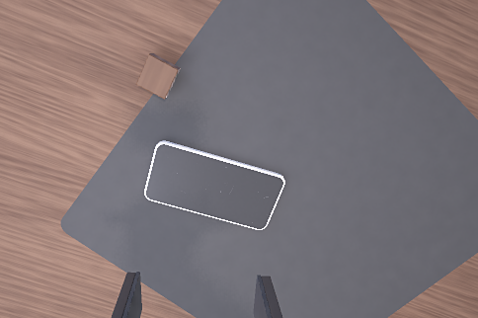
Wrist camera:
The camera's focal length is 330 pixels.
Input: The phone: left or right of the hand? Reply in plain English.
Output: Confirmed: right.
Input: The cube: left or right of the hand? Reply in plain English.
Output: Confirmed: left.
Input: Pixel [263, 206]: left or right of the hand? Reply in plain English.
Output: Confirmed: right.
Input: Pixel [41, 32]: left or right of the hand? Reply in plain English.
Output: Confirmed: left.
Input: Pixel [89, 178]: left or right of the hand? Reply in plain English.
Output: Confirmed: left.
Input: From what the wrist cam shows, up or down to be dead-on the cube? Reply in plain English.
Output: In the picture, up.
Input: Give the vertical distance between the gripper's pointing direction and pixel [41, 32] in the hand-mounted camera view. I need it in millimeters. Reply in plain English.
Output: Estimate: 110 millimetres up.
